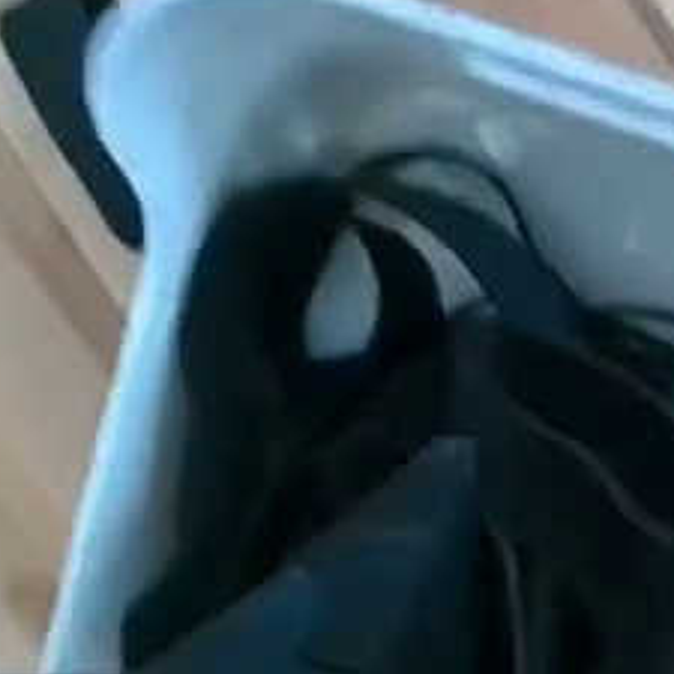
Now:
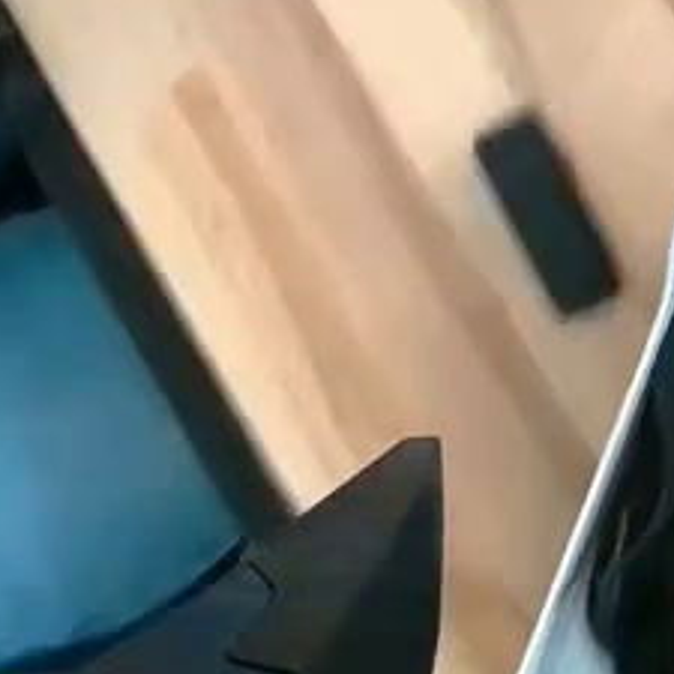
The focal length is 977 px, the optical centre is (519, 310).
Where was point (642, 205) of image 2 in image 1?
hidden
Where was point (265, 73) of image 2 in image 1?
out of view
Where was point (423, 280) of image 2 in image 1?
out of view
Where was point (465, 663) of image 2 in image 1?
out of view
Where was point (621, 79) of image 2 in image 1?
out of view
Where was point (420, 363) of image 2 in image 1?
out of view
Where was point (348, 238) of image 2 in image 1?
out of view
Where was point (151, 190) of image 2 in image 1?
out of view
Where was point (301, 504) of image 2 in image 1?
out of view
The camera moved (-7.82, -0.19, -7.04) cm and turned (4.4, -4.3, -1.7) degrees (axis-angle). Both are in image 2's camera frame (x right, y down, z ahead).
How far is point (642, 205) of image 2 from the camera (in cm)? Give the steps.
Match in image 1: hidden, so can't triangulate
Estimated depth: about 28.1 cm
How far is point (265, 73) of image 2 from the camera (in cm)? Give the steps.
Match in image 1: out of view, so can't triangulate
Estimated depth: about 30.9 cm
